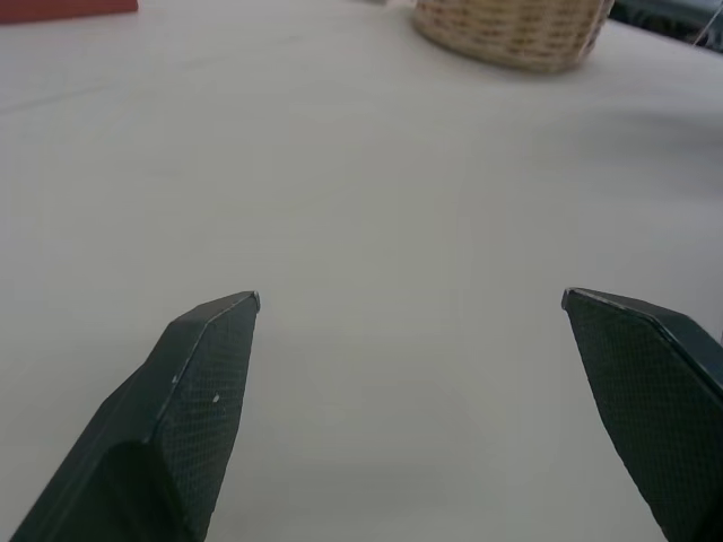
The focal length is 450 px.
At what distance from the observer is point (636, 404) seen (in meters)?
0.075

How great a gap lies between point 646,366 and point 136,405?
0.260 feet

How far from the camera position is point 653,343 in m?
0.071

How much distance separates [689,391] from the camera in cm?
6.4

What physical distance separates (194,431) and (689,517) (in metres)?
0.074

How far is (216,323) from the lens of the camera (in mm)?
77

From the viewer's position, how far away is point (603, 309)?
0.087m

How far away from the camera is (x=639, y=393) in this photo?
0.075 meters

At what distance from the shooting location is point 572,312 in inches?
3.88

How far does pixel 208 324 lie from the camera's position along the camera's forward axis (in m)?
0.074

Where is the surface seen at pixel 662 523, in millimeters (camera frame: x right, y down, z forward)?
(48, 40, 70)

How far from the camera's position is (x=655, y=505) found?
72 mm

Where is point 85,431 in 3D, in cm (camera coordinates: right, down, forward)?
(-3.7, 2.1, 5.8)

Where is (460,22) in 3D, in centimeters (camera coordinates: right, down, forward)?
(10.0, -25.4, 44.4)
